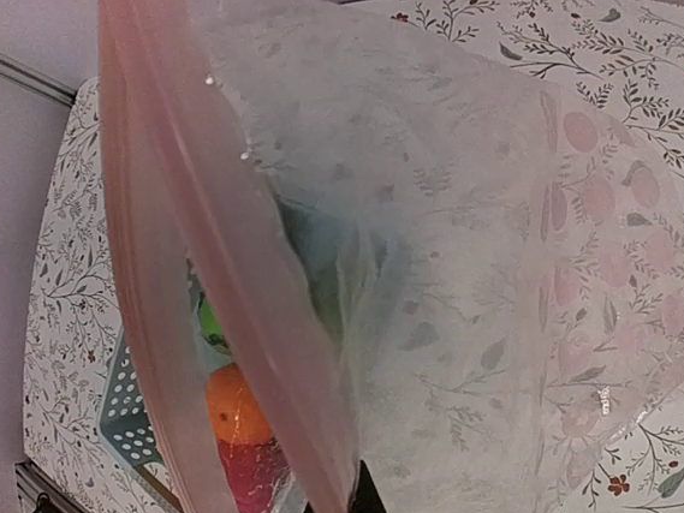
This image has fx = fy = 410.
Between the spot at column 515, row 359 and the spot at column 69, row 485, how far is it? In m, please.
Just about 0.645 m.
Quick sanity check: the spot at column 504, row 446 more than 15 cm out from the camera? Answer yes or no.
Yes.
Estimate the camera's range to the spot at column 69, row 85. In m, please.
Roughly 0.624 m.
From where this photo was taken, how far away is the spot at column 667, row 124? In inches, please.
It's roughly 10.2 in from the lens.
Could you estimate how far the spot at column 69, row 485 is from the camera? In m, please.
Somewhere near 0.467 m.
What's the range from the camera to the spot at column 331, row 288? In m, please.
Looks like 0.311 m.
